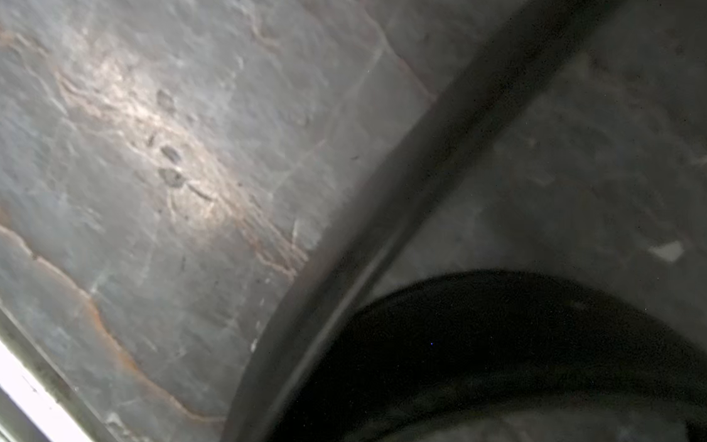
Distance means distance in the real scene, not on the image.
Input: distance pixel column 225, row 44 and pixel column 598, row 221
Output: About 7.7 cm.
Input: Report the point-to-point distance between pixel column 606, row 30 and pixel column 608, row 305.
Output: About 4.8 cm.
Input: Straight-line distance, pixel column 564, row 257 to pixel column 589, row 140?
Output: About 2.1 cm.
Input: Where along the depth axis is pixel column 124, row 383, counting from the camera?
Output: About 9.2 cm.
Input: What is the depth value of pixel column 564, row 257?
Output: About 9.0 cm.
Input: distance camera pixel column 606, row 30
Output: About 8.0 cm.
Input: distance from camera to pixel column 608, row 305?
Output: About 9.1 cm.
